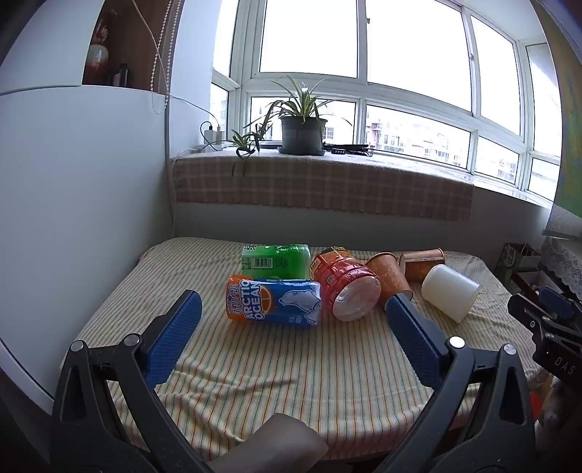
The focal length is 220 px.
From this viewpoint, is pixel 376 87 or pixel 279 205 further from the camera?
pixel 376 87

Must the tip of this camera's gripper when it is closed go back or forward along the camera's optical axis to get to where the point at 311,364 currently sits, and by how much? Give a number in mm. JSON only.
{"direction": "forward", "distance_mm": 105}

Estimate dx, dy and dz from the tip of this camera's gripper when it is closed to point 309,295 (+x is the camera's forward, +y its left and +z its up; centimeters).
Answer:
(14.1, -2.2, -4.5)

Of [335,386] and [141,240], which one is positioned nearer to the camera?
[335,386]

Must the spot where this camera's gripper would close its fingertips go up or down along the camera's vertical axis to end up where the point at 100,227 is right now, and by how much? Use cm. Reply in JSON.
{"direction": "up", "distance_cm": 4.1}

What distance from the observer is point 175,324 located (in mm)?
77

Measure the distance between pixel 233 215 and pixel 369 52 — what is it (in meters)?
1.27

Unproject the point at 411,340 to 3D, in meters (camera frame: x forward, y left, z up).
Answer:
(0.075, -0.049, -0.045)

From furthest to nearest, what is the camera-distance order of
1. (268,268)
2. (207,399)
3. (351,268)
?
1. (268,268)
2. (351,268)
3. (207,399)

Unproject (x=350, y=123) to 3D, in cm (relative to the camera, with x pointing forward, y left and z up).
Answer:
(116.7, -33.6, 62.5)

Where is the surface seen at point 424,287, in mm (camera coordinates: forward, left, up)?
(327, -226, -97)

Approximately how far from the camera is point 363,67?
39.49 inches

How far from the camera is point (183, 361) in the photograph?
0.22 metres

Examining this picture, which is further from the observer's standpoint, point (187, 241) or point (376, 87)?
point (376, 87)

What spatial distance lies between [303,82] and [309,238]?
3.208 feet

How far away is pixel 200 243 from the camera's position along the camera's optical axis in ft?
1.66

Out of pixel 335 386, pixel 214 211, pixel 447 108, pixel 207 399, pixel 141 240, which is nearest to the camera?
pixel 207 399

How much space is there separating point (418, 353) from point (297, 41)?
146.5 centimetres

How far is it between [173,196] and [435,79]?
1629 mm

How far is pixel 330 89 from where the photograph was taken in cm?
107.3

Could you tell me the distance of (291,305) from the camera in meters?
0.27

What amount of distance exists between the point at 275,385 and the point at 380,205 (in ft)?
1.66

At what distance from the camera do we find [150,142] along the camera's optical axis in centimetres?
46.3

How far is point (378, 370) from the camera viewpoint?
222 millimetres

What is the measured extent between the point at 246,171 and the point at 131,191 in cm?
29.9

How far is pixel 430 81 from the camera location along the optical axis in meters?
1.01

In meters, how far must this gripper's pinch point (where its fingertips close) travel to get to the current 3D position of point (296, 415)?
0.16
